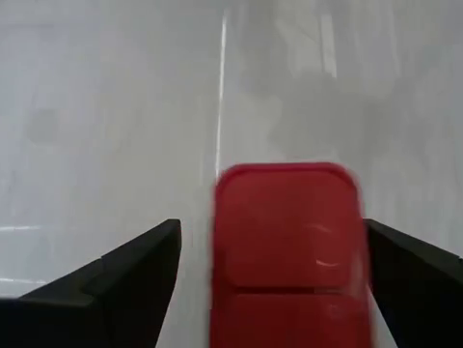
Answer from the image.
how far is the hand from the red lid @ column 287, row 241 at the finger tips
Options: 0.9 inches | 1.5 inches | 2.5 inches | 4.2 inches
0.9 inches

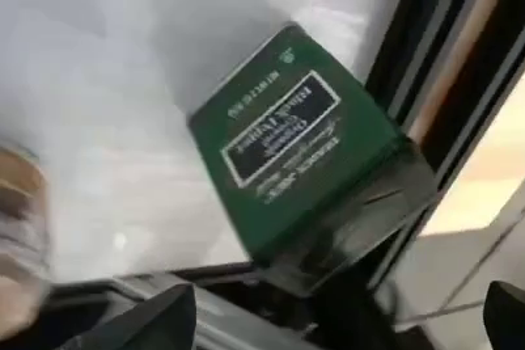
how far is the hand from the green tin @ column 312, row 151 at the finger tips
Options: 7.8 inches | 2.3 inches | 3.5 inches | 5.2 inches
2.3 inches

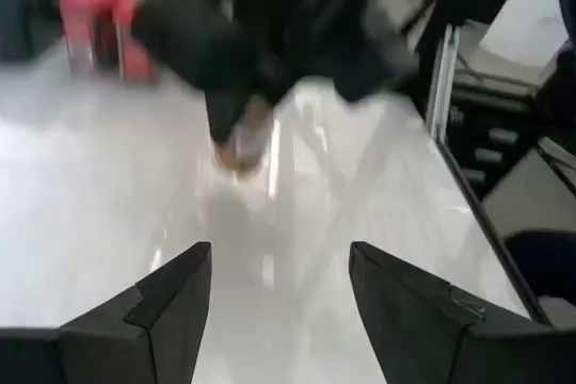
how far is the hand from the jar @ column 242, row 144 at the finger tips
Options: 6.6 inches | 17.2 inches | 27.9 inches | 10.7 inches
6.6 inches

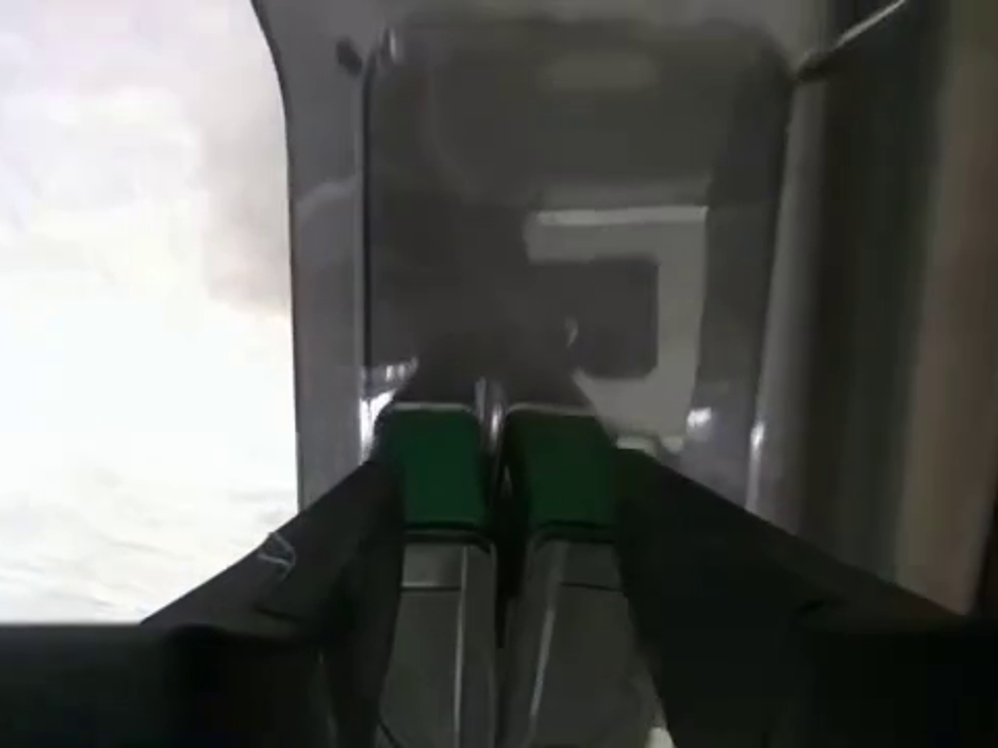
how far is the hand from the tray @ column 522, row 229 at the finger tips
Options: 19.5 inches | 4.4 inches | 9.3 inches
4.4 inches

